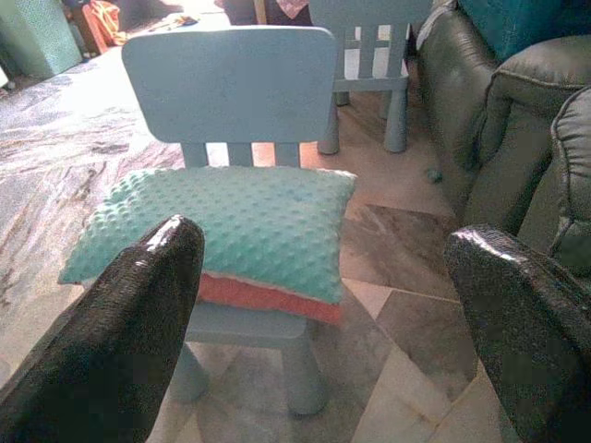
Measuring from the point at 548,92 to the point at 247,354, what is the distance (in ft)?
2.663

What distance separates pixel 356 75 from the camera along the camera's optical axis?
128.9cm

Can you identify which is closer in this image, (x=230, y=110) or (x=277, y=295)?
(x=277, y=295)

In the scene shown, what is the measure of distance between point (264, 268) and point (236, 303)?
0.118 meters

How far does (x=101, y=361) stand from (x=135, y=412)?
0.66 inches

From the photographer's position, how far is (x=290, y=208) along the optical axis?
1.851 feet

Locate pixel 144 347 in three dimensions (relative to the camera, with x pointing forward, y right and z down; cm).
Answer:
(6.8, -2.8, 2.4)

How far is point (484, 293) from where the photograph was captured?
0.275ft

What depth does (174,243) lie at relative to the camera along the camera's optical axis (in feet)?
0.268

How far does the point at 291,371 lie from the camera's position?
2.324 ft

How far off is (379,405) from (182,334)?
0.834 m

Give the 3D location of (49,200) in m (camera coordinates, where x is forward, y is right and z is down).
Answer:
(1.414, -0.945, -0.052)

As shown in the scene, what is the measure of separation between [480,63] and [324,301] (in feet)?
2.450

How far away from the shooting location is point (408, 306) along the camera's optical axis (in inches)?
37.95

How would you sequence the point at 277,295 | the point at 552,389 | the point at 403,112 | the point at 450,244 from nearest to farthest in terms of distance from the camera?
the point at 552,389 → the point at 450,244 → the point at 277,295 → the point at 403,112

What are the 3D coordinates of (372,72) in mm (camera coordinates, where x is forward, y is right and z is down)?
(1276, 259, -487)

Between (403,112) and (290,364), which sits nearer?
(290,364)

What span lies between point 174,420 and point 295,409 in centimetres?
26.7

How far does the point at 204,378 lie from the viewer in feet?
2.765

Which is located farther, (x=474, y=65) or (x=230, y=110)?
(x=474, y=65)

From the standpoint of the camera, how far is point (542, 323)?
6.6cm

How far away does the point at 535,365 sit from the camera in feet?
0.225

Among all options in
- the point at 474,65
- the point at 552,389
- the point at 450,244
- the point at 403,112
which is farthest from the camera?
the point at 403,112
